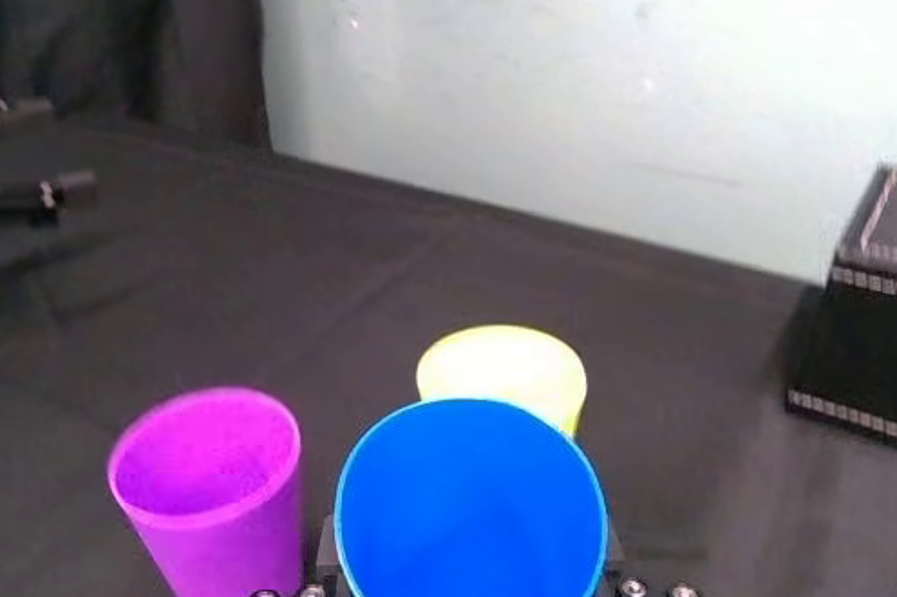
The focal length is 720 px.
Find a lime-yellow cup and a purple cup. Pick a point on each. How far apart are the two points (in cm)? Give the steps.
Lime-yellow cup: at (516, 364), depth: about 28.7 cm
Purple cup: at (203, 471), depth: about 27.5 cm
Gap in the image plane: about 12.9 cm
Depth gap = 28.7 - 27.5 = 1.2 cm
Total distance = sqrt(gap in the image plane^2 + depth gap^2) = sqrt(12.9^2 + 1.2^2) = 13.0 cm
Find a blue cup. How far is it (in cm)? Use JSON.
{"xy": [469, 507], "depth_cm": 18.6}
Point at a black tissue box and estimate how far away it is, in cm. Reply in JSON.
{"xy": [894, 362], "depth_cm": 32.4}
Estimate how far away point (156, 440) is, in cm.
25.9
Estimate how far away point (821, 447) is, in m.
0.348
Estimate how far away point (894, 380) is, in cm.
32.8
